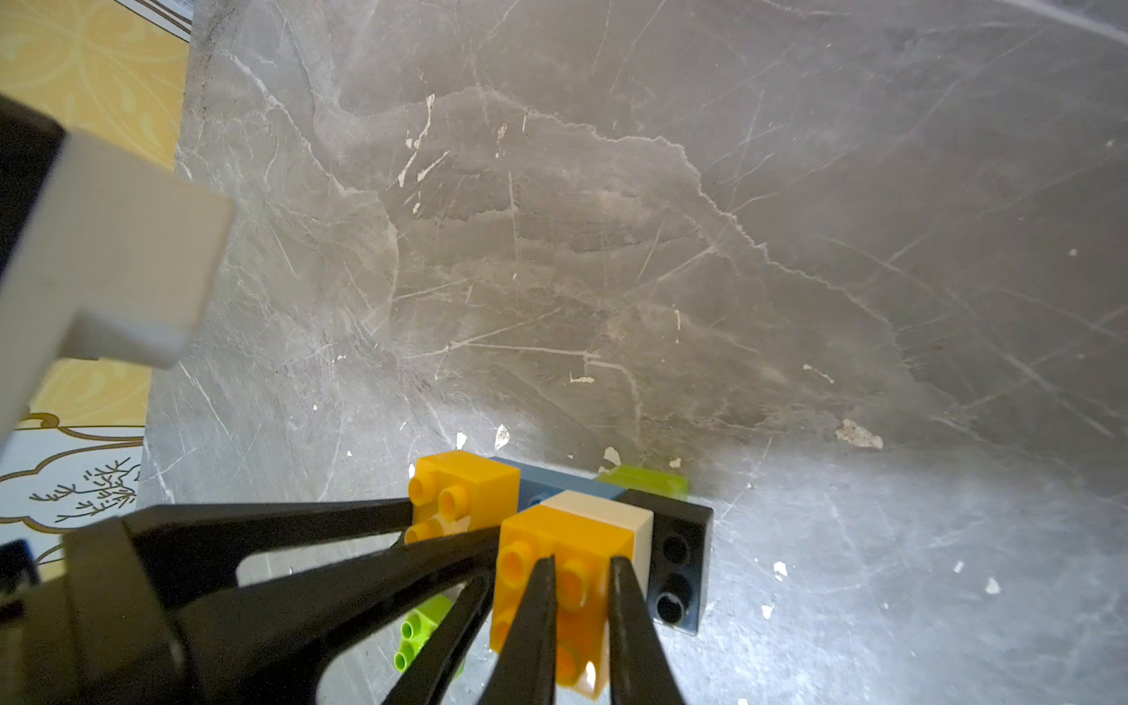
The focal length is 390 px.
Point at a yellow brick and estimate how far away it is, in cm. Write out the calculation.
Pixel: (464, 488)
Edge pixels: (411, 501), (519, 479)
Size in the image = sqrt((519 - 411)**2 + (501 - 479)**2) = 110 px
Actual size ~ 3.5 cm
Distance = focal length * actual size / size in the image = 390 * 3.5 / 110 = 12.4 cm
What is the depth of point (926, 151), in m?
0.14
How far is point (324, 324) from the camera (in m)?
0.26
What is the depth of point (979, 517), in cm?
12.6
